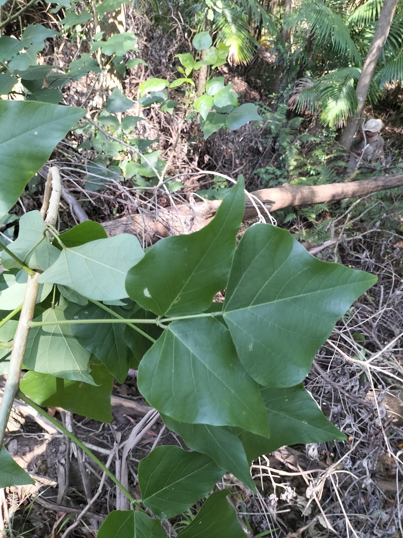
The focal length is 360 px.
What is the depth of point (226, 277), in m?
0.28
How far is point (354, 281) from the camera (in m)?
0.28
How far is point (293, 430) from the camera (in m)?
0.37
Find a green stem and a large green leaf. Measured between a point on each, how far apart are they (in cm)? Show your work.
Green stem: pixel (125, 320), depth ~ 30.0 cm
Large green leaf: pixel (284, 303), depth ~ 29.0 cm
Offset in the image plane ~ 13.1 cm
Depth offset = 30.0 - 29.0 = 1.0 cm
Straight-line distance = sqrt(offset in the image plane**2 + depth offset**2) = sqrt(13.1**2 + 1.0**2) = 13.1 cm
